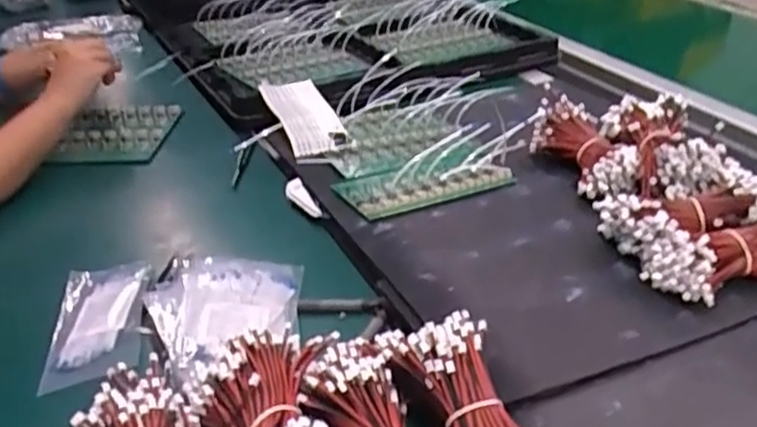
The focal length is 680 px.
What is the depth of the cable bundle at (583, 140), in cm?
80.0
